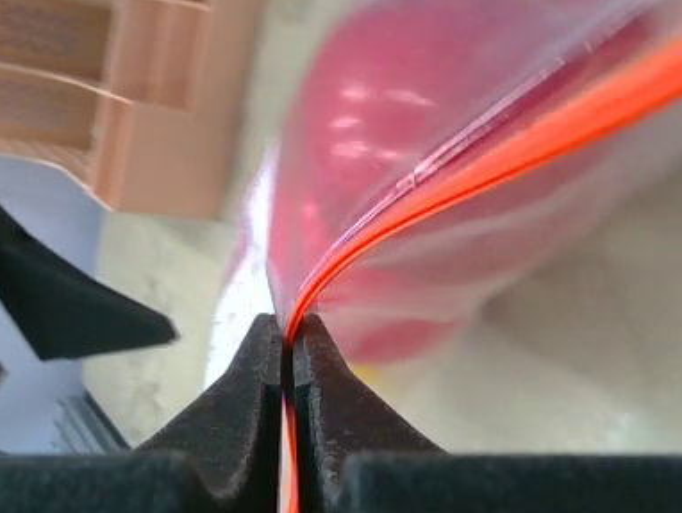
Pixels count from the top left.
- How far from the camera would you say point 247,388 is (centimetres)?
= 9.9
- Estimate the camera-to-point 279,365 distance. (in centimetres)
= 11.2
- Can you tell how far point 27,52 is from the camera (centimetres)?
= 73.6
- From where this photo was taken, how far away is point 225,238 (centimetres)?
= 56.0
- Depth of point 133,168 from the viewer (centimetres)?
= 51.8
